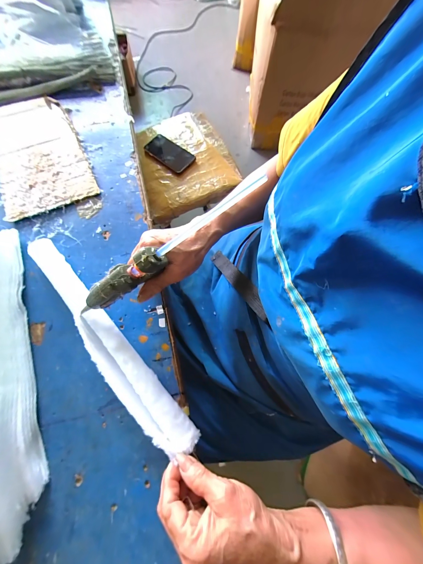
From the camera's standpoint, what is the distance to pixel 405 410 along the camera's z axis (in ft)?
0.47

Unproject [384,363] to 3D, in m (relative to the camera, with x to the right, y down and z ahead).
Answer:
(0.122, 0.058, 0.151)

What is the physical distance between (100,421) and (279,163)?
40.5 centimetres

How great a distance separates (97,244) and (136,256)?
0.16m

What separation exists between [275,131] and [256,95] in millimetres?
204

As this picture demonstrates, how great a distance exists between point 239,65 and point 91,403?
1.90m

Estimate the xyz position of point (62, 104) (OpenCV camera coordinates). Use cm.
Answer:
(-29.8, -35.5, 42.7)

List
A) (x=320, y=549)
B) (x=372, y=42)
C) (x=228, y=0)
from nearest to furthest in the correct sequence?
1. (x=372, y=42)
2. (x=320, y=549)
3. (x=228, y=0)

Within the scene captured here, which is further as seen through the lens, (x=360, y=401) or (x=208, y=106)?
(x=208, y=106)

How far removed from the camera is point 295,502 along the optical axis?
701 mm

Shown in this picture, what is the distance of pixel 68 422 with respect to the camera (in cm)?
25.9

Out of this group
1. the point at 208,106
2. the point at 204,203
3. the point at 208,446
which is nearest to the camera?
the point at 208,446

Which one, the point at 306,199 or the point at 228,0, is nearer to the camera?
the point at 306,199

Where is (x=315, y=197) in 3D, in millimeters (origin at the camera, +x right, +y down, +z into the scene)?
(88, -71, 180)

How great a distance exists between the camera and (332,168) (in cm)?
17.5

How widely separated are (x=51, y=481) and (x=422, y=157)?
1.413 feet

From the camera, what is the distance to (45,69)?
0.43 m

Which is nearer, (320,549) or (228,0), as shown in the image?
(320,549)

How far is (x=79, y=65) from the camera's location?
450mm

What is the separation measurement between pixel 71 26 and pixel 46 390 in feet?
2.27

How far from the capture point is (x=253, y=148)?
4.120 ft

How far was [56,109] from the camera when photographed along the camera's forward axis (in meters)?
0.42

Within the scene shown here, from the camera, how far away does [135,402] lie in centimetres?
24.3
